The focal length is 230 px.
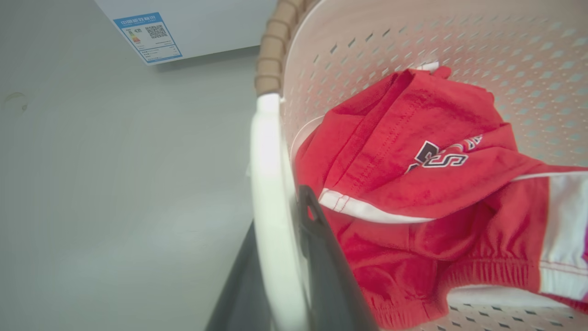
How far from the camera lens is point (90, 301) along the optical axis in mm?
381

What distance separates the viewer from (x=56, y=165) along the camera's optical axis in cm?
40.4

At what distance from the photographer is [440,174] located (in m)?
0.17

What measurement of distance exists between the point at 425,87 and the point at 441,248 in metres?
0.13

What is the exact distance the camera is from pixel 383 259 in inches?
7.03

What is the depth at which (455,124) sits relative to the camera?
0.19 metres

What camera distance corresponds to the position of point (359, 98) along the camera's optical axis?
0.21m

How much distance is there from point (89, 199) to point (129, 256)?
0.432 feet

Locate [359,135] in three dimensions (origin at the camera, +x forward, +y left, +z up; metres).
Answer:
(0.195, -0.056, 0.035)

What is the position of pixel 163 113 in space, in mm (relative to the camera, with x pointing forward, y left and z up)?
(444, 263, 127)

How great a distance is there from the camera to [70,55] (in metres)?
0.43

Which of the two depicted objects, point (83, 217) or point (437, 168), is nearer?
point (437, 168)

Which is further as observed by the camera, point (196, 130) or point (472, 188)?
point (196, 130)

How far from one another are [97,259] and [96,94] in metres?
0.32

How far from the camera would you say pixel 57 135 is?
0.41m

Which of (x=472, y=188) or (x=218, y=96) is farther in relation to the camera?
(x=218, y=96)

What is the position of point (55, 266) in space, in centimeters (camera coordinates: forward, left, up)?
(37.9, 43.0, -16.2)

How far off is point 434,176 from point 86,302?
57.0cm

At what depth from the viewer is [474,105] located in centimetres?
18.3

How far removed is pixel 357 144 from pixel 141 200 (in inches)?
16.25

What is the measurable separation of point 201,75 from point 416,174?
46.0cm
